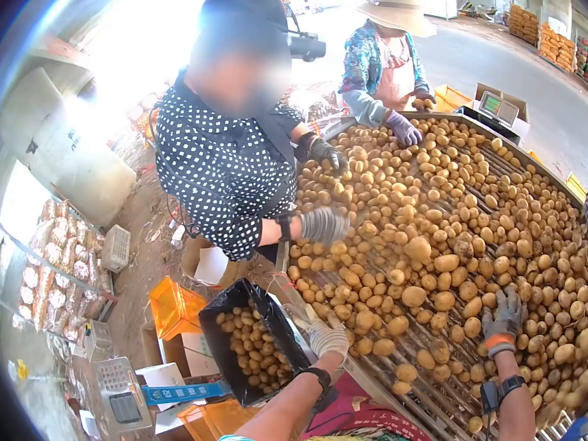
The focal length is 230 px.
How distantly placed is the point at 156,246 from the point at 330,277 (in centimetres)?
232.1

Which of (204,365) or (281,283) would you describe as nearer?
(281,283)

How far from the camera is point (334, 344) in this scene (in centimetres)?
43.9

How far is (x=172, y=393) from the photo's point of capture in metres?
0.564

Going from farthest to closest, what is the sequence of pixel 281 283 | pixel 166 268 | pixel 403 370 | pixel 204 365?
pixel 166 268
pixel 204 365
pixel 281 283
pixel 403 370

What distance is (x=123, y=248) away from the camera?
7.649 feet

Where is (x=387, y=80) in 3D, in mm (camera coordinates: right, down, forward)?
(350, -565, 715)

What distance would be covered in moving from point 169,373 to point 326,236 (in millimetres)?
1294

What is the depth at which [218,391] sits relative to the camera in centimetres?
81.0

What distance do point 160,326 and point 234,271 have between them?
63.2 centimetres

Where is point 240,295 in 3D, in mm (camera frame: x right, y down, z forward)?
(-210, 283, 818)

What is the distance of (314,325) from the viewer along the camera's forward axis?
1.632ft

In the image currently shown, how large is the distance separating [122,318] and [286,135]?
2.907 meters

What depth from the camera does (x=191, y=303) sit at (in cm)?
125.3

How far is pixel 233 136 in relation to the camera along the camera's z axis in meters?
0.435

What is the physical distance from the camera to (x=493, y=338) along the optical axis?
11.86 inches

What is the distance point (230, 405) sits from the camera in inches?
37.86

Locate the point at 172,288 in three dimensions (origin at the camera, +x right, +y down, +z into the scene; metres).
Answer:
(-0.641, 0.336, 1.017)

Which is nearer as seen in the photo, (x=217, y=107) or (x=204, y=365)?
(x=217, y=107)

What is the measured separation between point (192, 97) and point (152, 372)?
1362 millimetres

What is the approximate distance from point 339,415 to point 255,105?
70.0cm

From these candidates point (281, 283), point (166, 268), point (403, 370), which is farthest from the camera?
point (166, 268)
